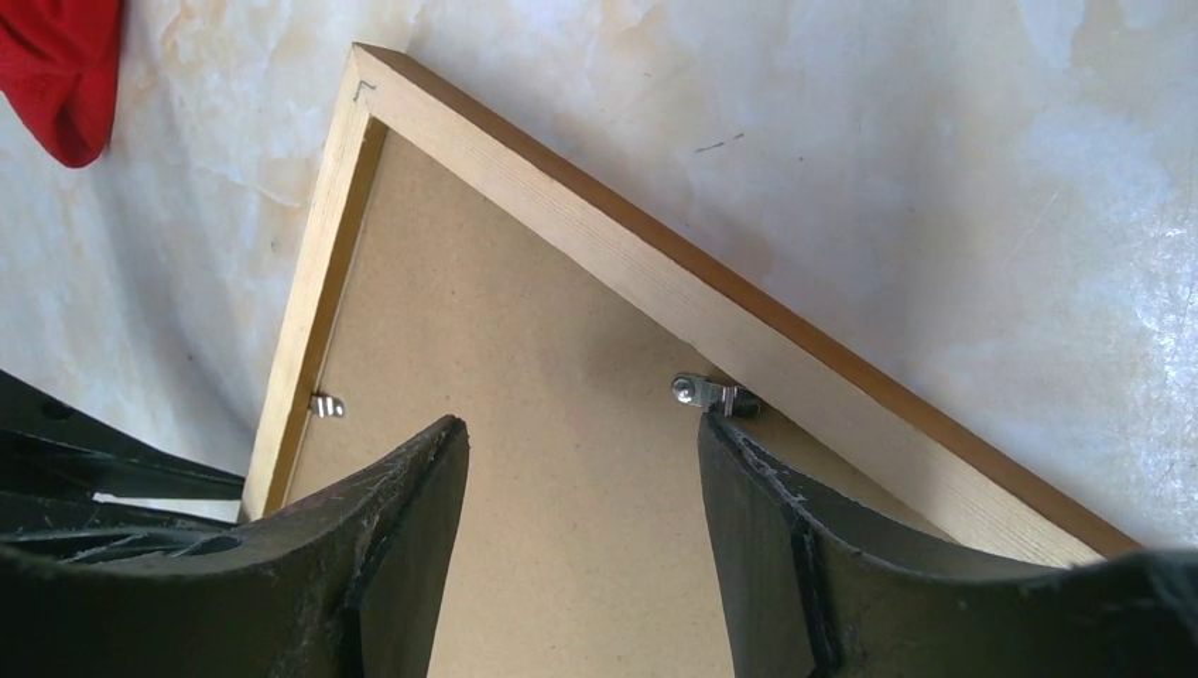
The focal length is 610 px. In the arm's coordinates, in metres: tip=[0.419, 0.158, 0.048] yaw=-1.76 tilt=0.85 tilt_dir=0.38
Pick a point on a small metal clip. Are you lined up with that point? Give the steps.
Small metal clip: pixel (721, 399)
Going straight down, the gripper lands at: (631, 402)
Error right in the image ≈ 0.027 m
Error up in the image ≈ 0.006 m
Image right, in the arm's axes = (cos(yaw), sin(yaw)) = (cos(-1.76), sin(-1.76)) = (-0.188, -0.982)
Image up, in the arm's axes = (-sin(yaw), cos(yaw)) = (0.982, -0.188)
Move = error right * image right + error up * image up = 0.027 * (-0.188, -0.982) + 0.006 * (0.982, -0.188) = (0.001, -0.028) m
Goal = tip + move = (0.419, 0.158) + (0.001, -0.028) = (0.420, 0.130) m
Distance to move = sqrt(0.001^2 + (-0.028)^2) = 0.028 m
Lined up (within 0.02 m)? 0.028 >= 0.02, so no
